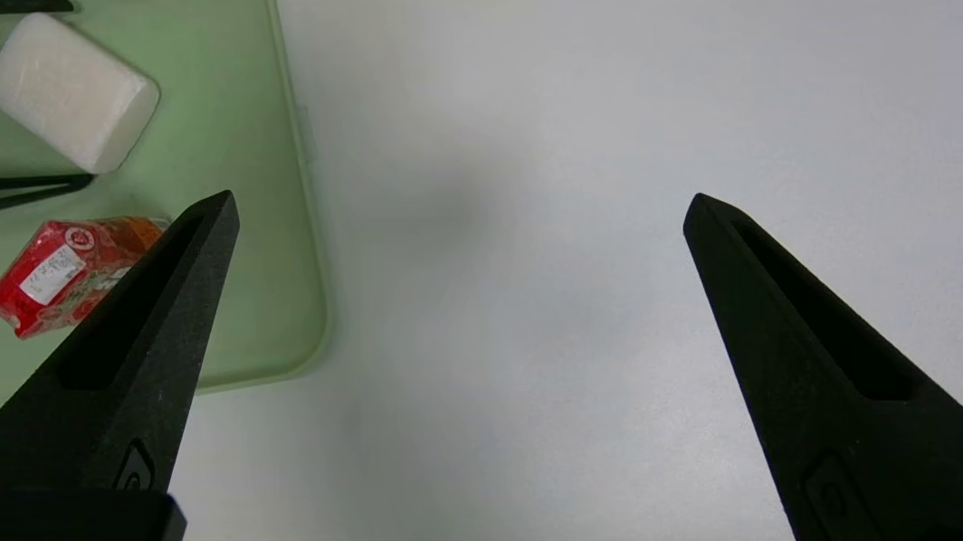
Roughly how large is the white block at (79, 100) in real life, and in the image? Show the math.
Real size ≈ 9.0 cm
Endpoints: (2, 49), (137, 138)
Size in the image = √((137 - 2)² + (138 - 49)²) = 162 px
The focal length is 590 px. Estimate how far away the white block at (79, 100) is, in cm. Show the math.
Distance = focal length × real size / size in the image = 590 × 9.0 / 162 = 32.8 cm
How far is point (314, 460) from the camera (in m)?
0.31
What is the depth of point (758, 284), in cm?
8.9
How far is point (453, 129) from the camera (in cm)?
30.5
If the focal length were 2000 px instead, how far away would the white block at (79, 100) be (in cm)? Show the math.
Distance = focal length × real size / size in the image = 2000 × 9.0 / 162 = 111.1 cm
